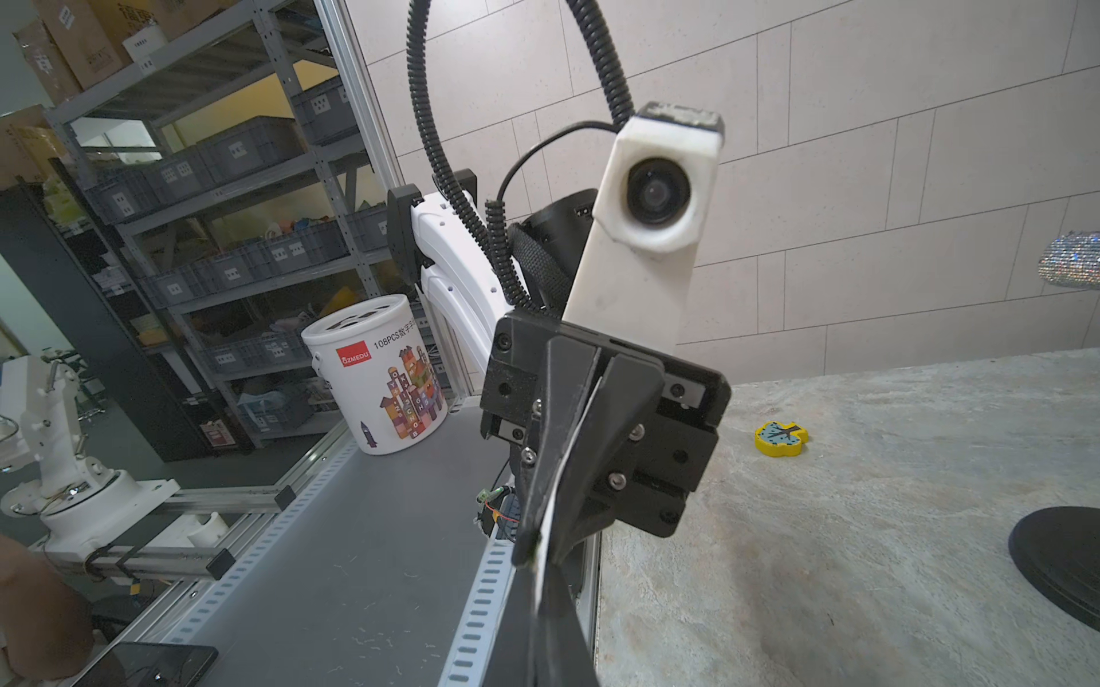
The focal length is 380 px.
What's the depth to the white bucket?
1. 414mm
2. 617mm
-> 2. 617mm
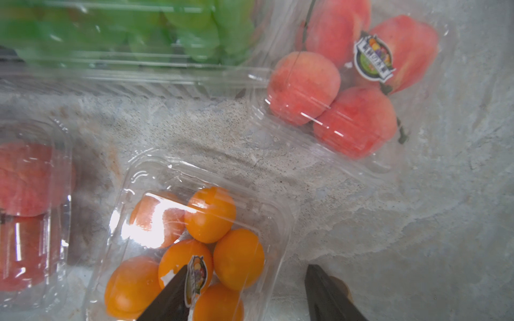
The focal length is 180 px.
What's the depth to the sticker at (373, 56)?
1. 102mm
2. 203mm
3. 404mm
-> 1. 102mm
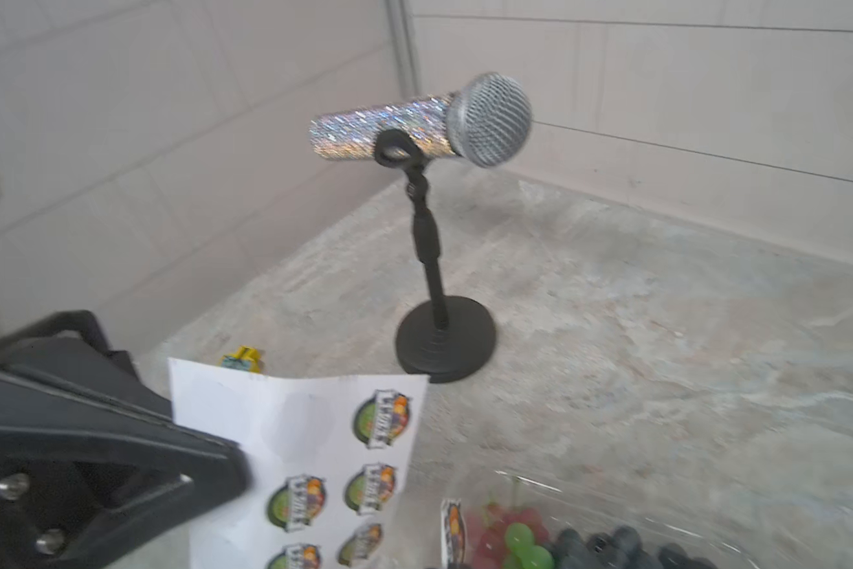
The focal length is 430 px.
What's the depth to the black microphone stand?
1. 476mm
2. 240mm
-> 1. 476mm
